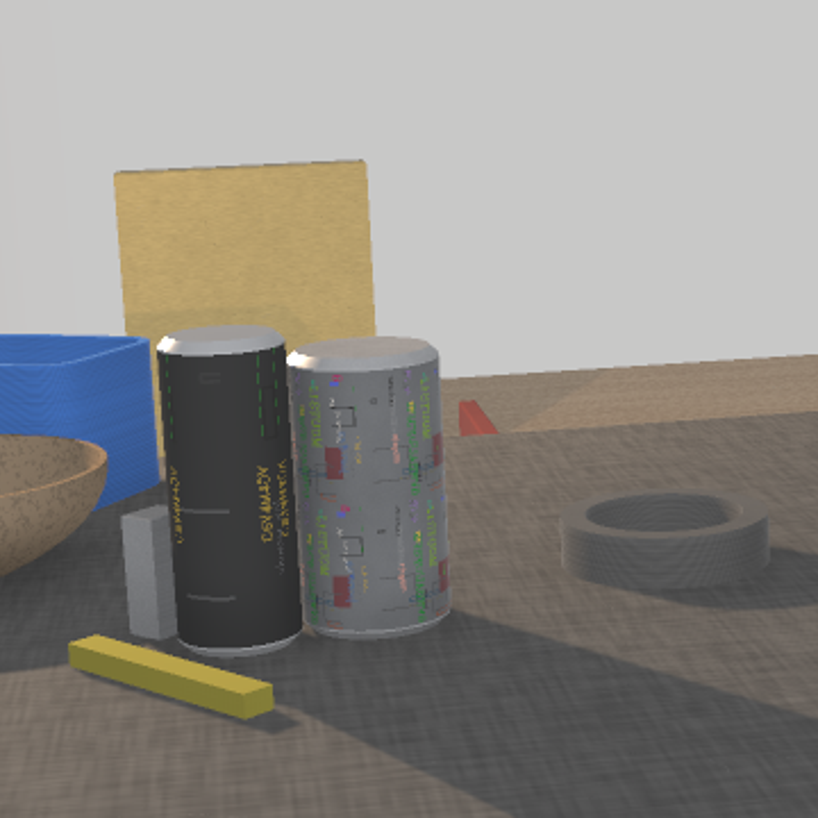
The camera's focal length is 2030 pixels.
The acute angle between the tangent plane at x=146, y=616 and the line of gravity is 0°.
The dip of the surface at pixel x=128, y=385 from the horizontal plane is 90°.
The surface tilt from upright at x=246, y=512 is 0°.
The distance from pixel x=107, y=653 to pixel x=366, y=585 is 110 mm.
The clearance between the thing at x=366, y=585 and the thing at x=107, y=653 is 73 mm.
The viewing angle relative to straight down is 79°.
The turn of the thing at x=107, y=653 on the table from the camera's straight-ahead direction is 44°.
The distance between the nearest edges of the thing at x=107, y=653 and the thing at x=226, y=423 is 24 mm.
